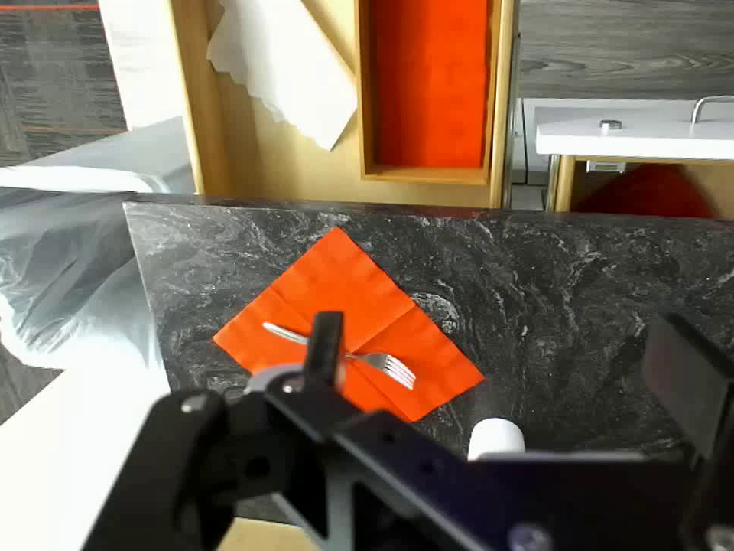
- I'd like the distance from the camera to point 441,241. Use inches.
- approx. 23.5 inches
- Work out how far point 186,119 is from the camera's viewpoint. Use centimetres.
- approx. 69.0 centimetres
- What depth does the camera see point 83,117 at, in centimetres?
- approx. 164.5 centimetres
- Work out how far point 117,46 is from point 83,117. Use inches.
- approx. 10.1 inches
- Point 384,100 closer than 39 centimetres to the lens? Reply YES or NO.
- NO
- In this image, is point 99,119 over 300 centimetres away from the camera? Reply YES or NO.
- NO
